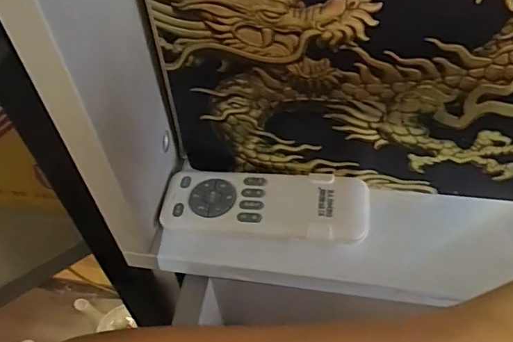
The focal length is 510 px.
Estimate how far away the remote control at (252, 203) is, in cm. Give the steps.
Opposite edges: (163, 199), (370, 212)
Actual size parallel to the image plane ≈ 12.9 cm
Apparent size = √((370 - 163)² + (212 - 199)²) = 207 px
Distance from the camera = focal length × actual size / apparent size = 510 × 12.9 / 207 = 31.8 cm
